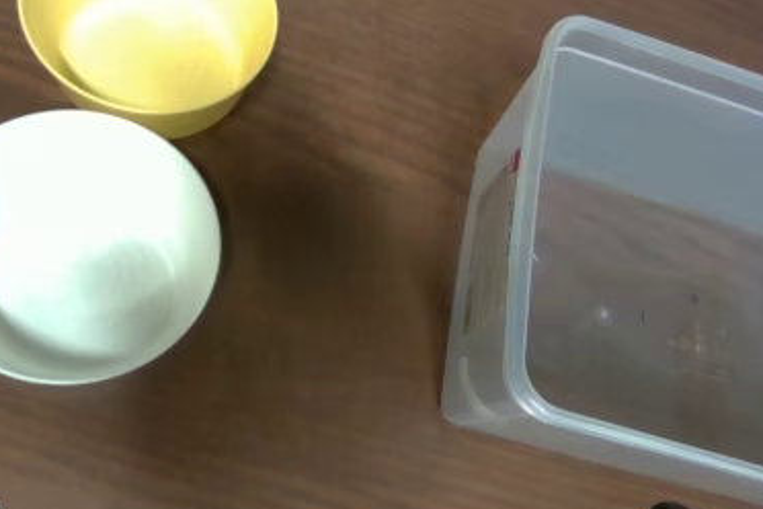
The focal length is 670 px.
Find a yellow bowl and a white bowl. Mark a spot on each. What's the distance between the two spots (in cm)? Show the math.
Yellow bowl: at (148, 7), depth ≈ 36.0 cm
White bowl: at (66, 228), depth ≈ 31.3 cm
Offset in the image plane ≈ 12.9 cm
Depth offset = 36.0 - 31.3 = 4.7 cm
Total distance = √(offset in the image plane² + depth offset²) = √(12.9² + 4.7²) = 13.7 cm
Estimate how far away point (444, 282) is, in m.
0.353
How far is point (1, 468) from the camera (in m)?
0.283
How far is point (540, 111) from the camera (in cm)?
27.0
